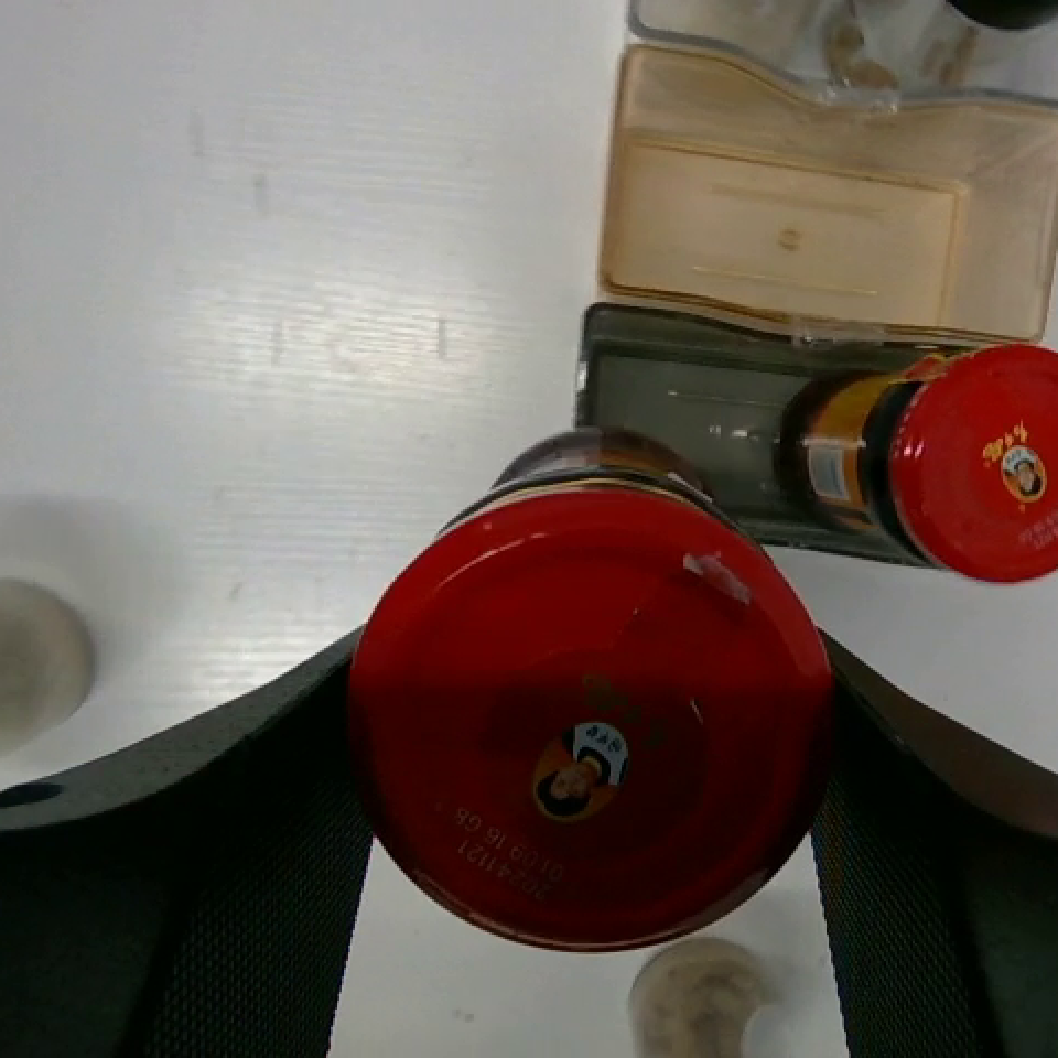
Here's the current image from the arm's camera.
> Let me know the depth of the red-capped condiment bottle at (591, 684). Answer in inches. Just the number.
4.2
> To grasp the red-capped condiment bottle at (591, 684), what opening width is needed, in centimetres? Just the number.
6.2
